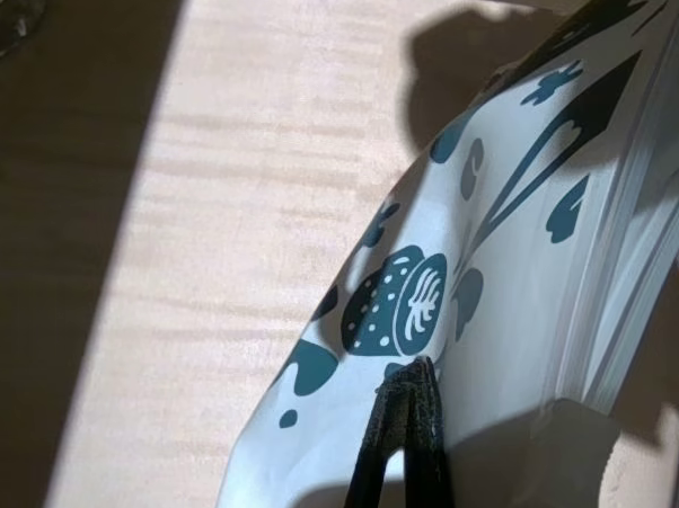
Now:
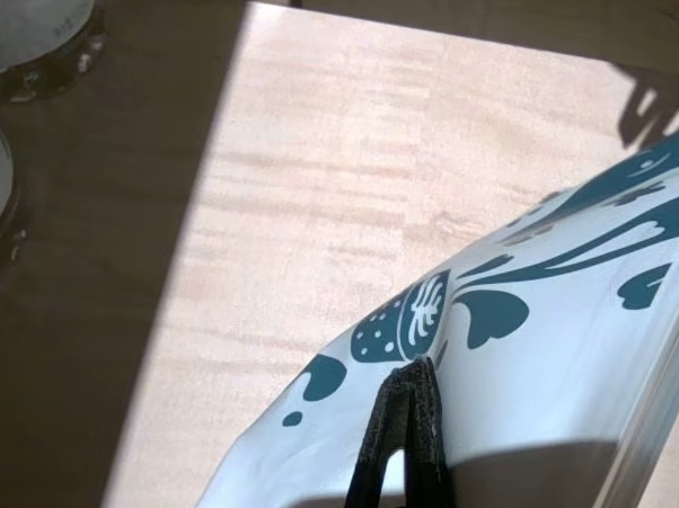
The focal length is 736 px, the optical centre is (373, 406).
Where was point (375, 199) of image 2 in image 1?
[327, 160]
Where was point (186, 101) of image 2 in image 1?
[132, 63]
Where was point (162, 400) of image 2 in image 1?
[112, 370]
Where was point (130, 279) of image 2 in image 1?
[76, 248]
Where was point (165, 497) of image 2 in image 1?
[115, 469]
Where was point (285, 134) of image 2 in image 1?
[234, 95]
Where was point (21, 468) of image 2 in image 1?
out of view
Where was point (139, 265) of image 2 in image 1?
[85, 233]
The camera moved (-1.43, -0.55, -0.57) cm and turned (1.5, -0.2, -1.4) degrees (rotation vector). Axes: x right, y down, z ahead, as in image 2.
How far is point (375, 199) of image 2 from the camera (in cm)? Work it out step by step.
In image 1: (327, 160)
Lens distortion: small
Corrected for the turn = (327, 160) rotated by (-1.5, 0.2, 1.4) degrees = (336, 180)
Parallax in x = 336 − 375 = -39 px
Pixels from centre = 336 − 373 = -37 px
Depth = (focal length × move right − pixels from centre × move ahead) ÷ parallax = (736 × (-1.43) − (-37) × (-0.57)) ÷ (-39) = (-1052.48 − 21.09) ÷ (-39) = -1073.57 ÷ (-39) = 27.5 cm
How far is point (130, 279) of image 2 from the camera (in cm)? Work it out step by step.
In image 1: (76, 248)
Lens distortion: small
Corrected for the turn = (76, 248) rotated by (-1.5, 0.2, 1.4) degrees = (84, 261)
Parallax in x = 84 − 130 = -46 px
Pixels from centre = 84 − 373 = -289 px
Depth = (focal length × move right − pixels from centre × move ahead) ÷ parallax = (736 × (-1.43) − (-289) × (-0.57)) ÷ (-46) = (-1052.48 − 164.73) ÷ (-46) = -1217.21 ÷ (-46) = 26.5 cm
